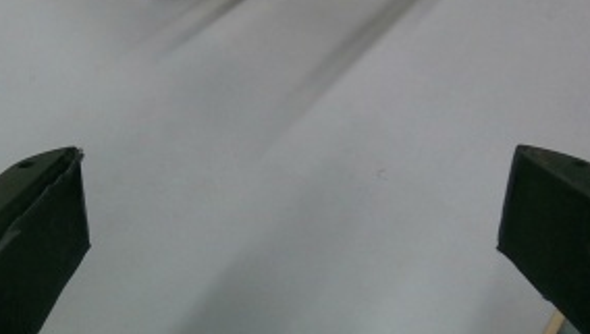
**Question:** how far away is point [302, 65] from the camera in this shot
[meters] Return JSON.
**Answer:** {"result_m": 0.210}

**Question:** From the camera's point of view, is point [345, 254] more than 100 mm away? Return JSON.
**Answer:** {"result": true}

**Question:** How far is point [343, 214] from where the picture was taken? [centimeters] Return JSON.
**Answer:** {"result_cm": 17.2}

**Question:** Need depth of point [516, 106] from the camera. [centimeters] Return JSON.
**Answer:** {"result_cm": 21.0}

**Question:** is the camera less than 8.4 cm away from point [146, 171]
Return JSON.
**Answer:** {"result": false}

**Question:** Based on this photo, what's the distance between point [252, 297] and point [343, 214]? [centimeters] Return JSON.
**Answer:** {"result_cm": 4.6}

